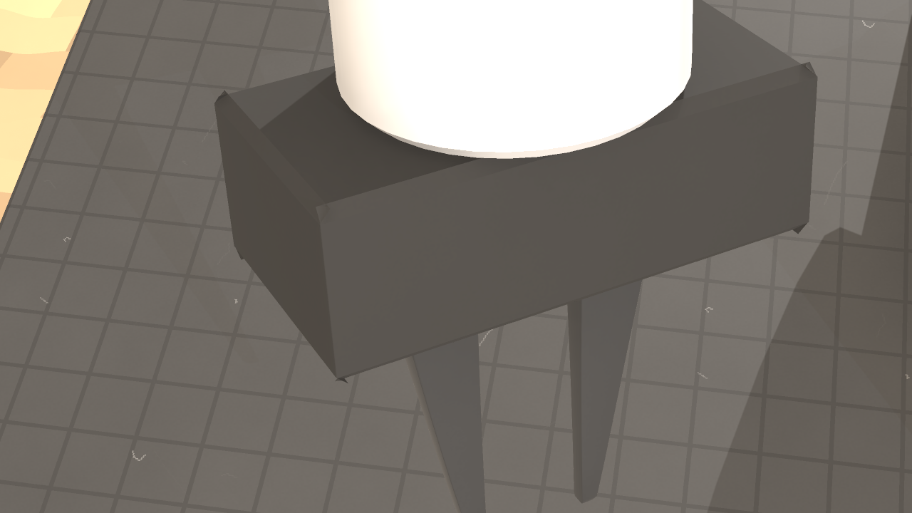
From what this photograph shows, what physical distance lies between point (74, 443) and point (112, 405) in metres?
0.02

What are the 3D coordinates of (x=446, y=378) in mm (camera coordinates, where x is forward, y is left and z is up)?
(374, 2, -25)

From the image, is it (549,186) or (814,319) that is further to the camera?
(814,319)

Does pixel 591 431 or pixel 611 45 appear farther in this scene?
pixel 591 431

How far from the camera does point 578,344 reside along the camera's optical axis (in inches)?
15.27

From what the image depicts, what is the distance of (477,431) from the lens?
38.6 centimetres

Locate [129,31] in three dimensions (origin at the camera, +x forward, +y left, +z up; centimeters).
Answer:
(62.9, 11.2, 7.7)

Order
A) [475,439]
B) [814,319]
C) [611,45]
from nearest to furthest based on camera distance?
[611,45] → [475,439] → [814,319]

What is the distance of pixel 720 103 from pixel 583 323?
0.06 meters

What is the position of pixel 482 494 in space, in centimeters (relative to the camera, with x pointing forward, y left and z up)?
(39.5, -0.6, -5.1)

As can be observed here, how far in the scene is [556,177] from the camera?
1.088 ft

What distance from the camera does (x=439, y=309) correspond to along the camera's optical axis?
1.095ft

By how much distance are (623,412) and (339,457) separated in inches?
3.23

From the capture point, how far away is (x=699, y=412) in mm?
525

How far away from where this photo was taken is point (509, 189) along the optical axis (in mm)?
328

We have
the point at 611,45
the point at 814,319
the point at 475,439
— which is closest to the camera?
the point at 611,45

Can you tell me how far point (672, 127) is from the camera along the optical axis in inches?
13.33

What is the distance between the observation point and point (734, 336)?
541mm

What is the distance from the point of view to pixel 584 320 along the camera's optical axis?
15.10 inches

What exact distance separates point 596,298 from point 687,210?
3.9cm

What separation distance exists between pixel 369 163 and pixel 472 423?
0.263 ft

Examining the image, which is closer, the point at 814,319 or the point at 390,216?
the point at 390,216

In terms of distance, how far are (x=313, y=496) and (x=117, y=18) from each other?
206mm
